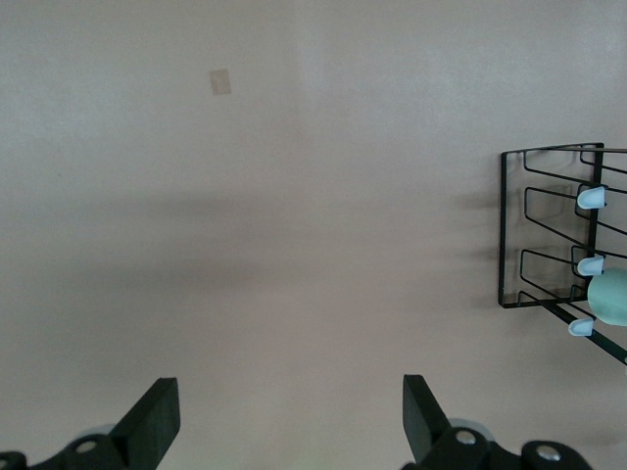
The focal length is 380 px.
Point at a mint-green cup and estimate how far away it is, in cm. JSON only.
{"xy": [608, 286], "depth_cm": 40.0}
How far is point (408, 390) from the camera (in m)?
0.139
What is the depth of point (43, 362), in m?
0.575
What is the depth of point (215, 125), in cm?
49.1
